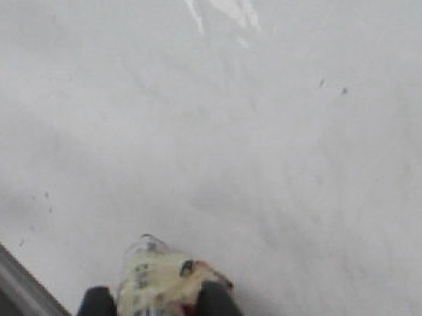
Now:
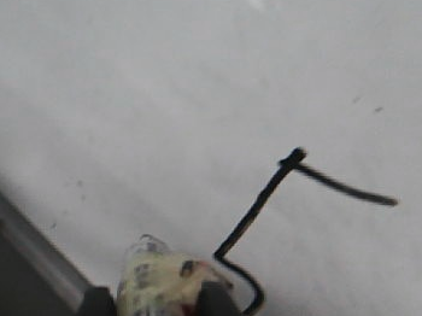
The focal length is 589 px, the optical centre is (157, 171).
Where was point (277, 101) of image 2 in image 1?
[240, 95]
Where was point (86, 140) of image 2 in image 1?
[51, 149]
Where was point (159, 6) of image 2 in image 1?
[121, 6]
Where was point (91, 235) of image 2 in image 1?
[58, 250]
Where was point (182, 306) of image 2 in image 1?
on the gripper
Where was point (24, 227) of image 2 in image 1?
out of view
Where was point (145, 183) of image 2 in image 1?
[110, 191]
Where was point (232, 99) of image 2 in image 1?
[194, 96]
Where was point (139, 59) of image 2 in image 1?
[102, 62]
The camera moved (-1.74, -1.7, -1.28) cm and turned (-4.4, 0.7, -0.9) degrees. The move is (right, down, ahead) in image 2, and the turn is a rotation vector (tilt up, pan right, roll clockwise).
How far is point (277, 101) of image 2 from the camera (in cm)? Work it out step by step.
Match in image 1: (240, 95)
Lens distortion: small
Corrected for the turn = (240, 95) rotated by (4.4, -0.7, 0.9) degrees = (235, 50)
Parallax in y = 50 - 101 = -51 px
Pixels from centre = 50 - 171 = -121 px
Depth = (focal length * move down - pixels from centre * move ahead) / parallax = (589 * (-1.7) - (-121) * (-1.28)) / (-51) = (-1001.3 - 154.88) / (-51) = -1156.18 / (-51) = 22.7 cm
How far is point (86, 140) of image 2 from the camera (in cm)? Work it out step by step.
Match in image 1: (51, 149)
Lens distortion: small
Corrected for the turn = (51, 149) rotated by (4.4, -0.7, 0.9) degrees = (44, 102)
Parallax in x = 44 - 86 = -42 px
Pixels from centre = 44 - 157 = -113 px
Depth = (focal length * move right - pixels from centre * move ahead) / parallax = (589 * (-1.74) - (-113) * (-1.28)) / (-42) = (-1024.86 - 144.64) / (-42) = -1169.5 / (-42) = 27.8 cm
